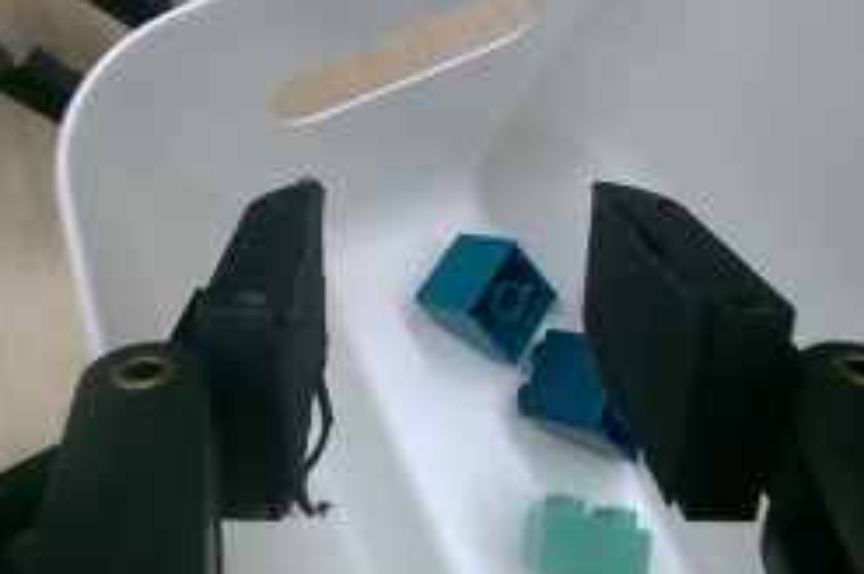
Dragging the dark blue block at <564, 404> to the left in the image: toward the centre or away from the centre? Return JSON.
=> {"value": "toward the centre"}
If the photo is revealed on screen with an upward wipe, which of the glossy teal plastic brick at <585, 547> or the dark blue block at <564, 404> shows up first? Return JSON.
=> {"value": "the glossy teal plastic brick"}
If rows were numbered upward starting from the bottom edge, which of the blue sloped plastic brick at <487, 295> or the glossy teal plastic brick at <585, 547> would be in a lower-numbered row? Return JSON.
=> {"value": "the glossy teal plastic brick"}
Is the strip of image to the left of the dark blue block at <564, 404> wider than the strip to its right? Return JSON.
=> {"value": "yes"}
